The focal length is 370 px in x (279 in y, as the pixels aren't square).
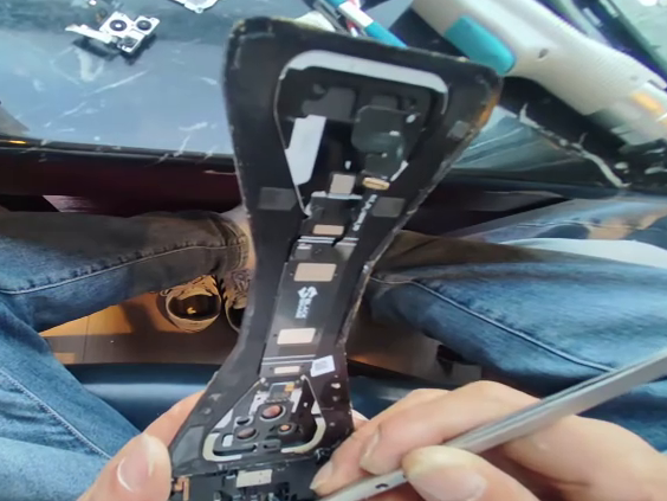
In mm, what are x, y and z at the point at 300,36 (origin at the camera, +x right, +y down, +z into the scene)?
(-8, -57, 82)

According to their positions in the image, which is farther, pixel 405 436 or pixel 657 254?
pixel 657 254

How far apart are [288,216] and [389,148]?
0.092 ft

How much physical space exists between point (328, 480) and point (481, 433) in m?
0.053

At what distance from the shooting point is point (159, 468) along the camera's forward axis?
9.3cm

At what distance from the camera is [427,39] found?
258 millimetres

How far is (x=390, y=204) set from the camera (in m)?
0.114

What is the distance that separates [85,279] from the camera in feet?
0.841

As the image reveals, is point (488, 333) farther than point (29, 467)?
Yes

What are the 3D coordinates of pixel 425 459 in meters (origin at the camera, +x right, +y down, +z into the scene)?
(0.024, 0.075, 0.110)

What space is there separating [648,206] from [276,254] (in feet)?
2.003

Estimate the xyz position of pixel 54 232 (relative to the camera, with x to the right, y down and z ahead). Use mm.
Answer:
(-220, -23, 249)

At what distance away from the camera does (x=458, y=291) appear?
0.346 metres

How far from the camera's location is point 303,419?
12.9 centimetres

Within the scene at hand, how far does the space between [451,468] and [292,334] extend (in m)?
0.061

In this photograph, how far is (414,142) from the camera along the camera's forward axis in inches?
4.33

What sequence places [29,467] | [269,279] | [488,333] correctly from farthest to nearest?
[488,333] → [29,467] → [269,279]

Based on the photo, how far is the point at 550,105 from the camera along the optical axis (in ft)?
0.906

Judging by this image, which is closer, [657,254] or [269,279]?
[269,279]

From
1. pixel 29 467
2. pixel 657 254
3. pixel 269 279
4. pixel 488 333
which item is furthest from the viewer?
pixel 657 254

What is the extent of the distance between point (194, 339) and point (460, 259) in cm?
54.4

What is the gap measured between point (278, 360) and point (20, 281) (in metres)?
0.222

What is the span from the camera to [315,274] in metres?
0.108
